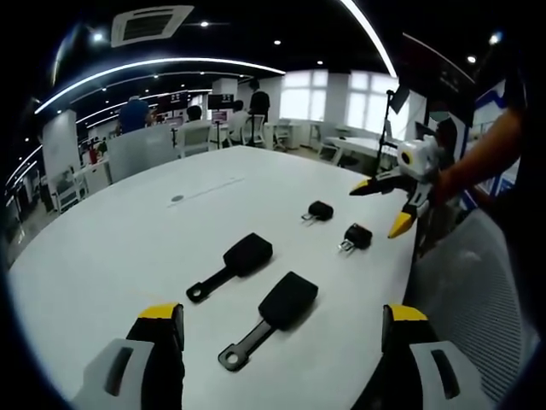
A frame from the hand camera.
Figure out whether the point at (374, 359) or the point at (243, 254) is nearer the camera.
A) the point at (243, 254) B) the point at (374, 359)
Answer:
B
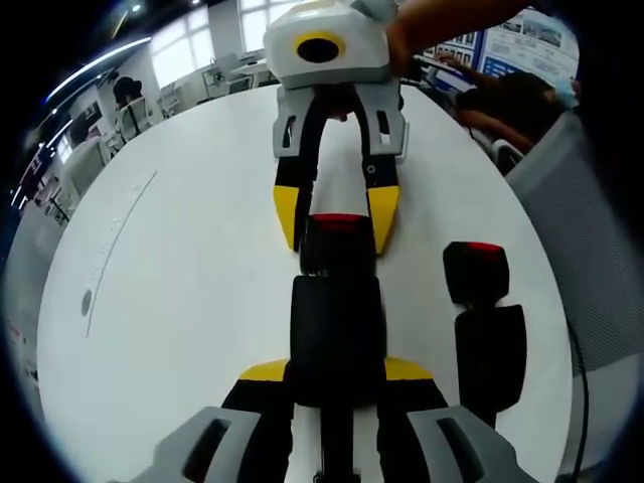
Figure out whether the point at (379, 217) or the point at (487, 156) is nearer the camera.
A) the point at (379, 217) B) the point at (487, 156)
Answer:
A
